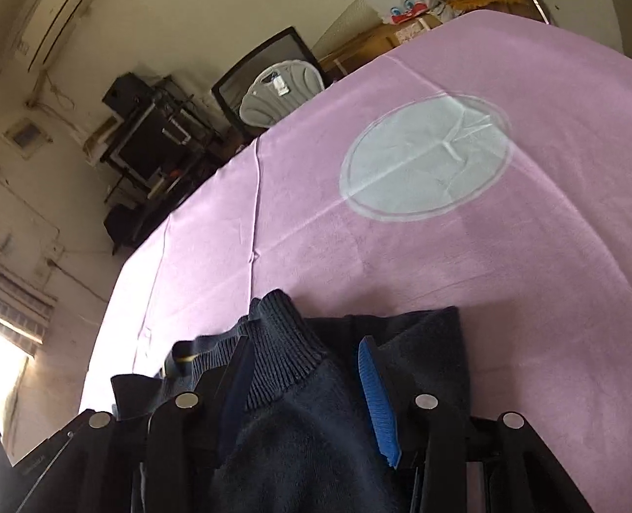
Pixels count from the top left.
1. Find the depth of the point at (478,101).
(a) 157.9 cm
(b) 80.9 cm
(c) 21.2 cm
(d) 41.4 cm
(c) 21.2 cm
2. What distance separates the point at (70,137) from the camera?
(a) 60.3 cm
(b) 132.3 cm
(b) 132.3 cm
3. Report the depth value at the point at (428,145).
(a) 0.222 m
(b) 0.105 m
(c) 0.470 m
(a) 0.222 m
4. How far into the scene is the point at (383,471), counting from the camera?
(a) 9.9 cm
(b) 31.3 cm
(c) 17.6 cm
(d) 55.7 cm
(a) 9.9 cm
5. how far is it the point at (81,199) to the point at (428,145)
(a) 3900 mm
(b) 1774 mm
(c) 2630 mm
(b) 1774 mm
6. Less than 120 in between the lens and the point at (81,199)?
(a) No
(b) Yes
(b) Yes
